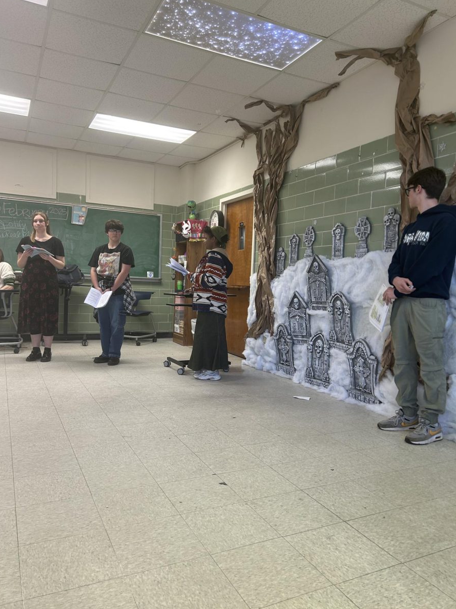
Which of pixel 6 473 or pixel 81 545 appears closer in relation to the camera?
pixel 81 545

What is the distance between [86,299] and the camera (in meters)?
4.63

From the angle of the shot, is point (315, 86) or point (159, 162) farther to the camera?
point (159, 162)

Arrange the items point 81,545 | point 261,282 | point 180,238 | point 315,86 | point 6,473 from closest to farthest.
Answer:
point 81,545, point 6,473, point 315,86, point 261,282, point 180,238

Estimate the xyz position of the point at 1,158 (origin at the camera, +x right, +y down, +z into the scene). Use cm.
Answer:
(-303, -195, 602)

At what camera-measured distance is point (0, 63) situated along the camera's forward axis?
393 centimetres

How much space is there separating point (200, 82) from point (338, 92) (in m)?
1.25

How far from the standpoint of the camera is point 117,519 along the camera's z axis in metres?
1.67

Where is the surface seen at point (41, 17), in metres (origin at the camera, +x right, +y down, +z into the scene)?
(-1.33, -2.04, 3.20)

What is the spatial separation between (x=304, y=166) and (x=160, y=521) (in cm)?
357

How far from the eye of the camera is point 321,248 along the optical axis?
4.09 metres

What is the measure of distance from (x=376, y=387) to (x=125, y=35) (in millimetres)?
3240

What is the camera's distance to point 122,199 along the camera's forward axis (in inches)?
268

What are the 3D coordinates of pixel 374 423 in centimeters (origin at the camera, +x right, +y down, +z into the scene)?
(98, 79, 300)

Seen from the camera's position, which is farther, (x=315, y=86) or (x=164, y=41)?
(x=315, y=86)

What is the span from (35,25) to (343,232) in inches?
111

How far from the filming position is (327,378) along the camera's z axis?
3.91 metres

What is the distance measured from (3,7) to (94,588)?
3550 millimetres

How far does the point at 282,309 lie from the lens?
4.50 meters

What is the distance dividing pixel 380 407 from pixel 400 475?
113cm

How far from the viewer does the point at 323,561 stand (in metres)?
1.45

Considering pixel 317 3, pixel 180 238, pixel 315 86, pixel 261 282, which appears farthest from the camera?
pixel 180 238

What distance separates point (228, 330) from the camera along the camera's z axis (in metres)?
5.90
